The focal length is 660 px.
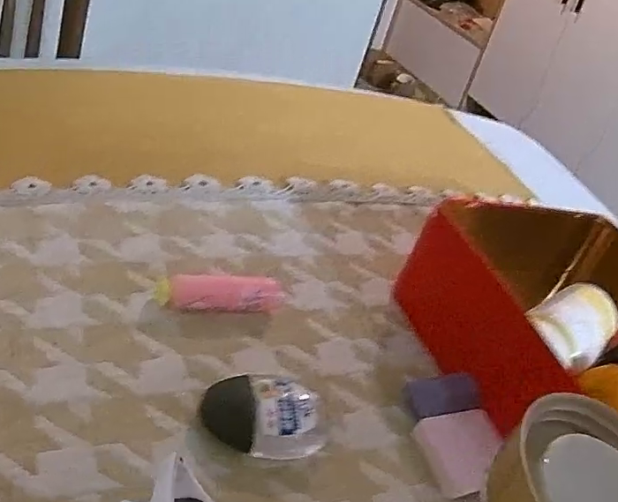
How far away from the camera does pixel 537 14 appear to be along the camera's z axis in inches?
95.89

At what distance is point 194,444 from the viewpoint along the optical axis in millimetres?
257

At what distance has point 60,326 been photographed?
0.282 m

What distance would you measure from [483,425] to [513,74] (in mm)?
2545

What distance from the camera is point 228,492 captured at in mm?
244

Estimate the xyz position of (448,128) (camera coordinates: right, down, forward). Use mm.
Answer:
(142, -124, 648)

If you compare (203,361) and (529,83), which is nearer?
(203,361)

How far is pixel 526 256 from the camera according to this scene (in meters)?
0.440

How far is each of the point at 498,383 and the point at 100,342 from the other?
19.2 centimetres

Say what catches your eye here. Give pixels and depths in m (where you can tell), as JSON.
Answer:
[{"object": "red tin box", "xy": [458, 326], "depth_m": 0.340}, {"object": "pink block", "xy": [458, 450], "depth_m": 0.294}, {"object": "purple block", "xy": [445, 394], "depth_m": 0.315}, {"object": "black-and-clear egg-shaped case", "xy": [260, 416]}, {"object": "lid", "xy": [599, 494], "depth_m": 0.173}, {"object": "pink tube", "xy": [224, 293], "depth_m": 0.319}]

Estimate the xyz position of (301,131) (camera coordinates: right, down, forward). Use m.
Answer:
(-0.004, -0.096, 0.525)

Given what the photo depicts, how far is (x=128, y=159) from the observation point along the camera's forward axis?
1.353ft

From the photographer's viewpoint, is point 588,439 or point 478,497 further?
point 478,497

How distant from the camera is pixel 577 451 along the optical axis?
0.183 m

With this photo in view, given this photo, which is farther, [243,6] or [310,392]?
[243,6]

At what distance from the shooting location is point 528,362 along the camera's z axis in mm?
297

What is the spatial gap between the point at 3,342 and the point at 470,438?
22.1 centimetres

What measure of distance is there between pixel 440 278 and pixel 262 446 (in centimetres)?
14.7
